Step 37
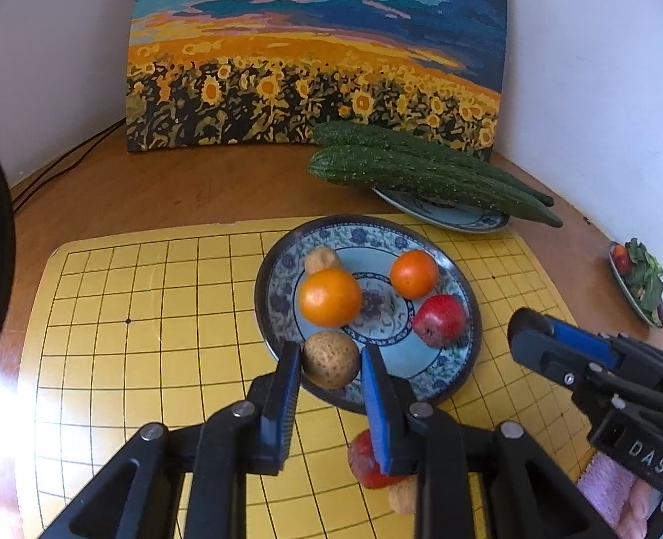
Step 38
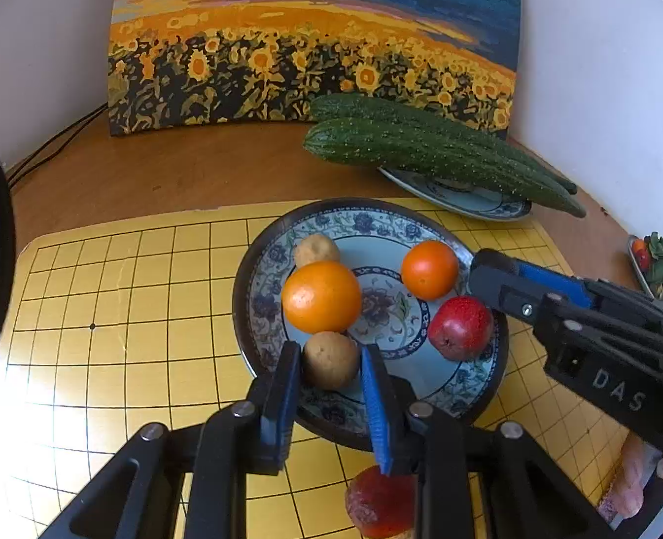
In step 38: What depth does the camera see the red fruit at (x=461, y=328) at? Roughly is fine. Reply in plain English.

Along the camera's viewing axis, the red fruit at (x=461, y=328) is 5 inches out.

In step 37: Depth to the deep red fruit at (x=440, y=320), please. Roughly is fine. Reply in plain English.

The distance between the lens and the deep red fruit at (x=440, y=320) is 6 inches.

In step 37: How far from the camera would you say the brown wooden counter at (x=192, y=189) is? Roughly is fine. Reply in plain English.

The camera's distance to the brown wooden counter at (x=192, y=189) comes out to 10 inches.

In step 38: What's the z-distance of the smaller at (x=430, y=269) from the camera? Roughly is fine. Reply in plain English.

The camera sees the smaller at (x=430, y=269) at a depth of 6 inches.

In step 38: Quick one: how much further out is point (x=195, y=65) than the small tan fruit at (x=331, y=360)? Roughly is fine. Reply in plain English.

The front-to-back separation from the small tan fruit at (x=331, y=360) back to point (x=195, y=65) is 4 inches.

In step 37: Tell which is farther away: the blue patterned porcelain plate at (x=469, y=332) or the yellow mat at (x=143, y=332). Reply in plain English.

Out of the blue patterned porcelain plate at (x=469, y=332) and the yellow mat at (x=143, y=332), the one further from the camera is the blue patterned porcelain plate.

